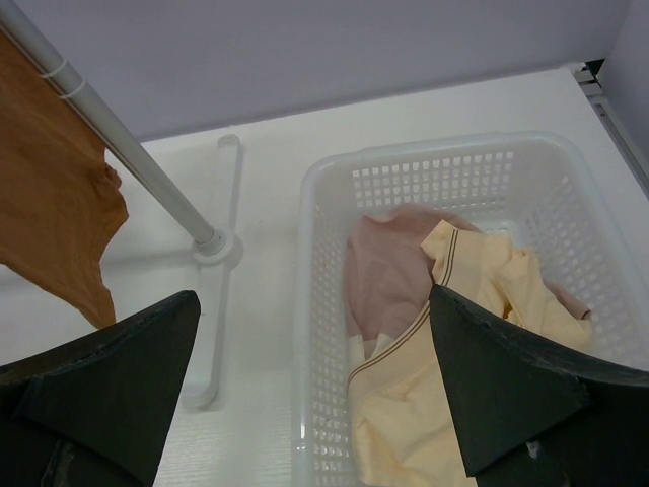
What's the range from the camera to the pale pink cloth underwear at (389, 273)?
It's about 40.4 centimeters away.
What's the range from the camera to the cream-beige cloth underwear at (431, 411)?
It's about 32.0 centimeters away.
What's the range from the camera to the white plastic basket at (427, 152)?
It's about 39.7 centimeters away.
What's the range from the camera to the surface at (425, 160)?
It's about 40.2 centimeters away.
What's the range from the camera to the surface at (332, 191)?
It's about 41.6 centimeters away.
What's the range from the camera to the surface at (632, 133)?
It's about 51.7 centimeters away.
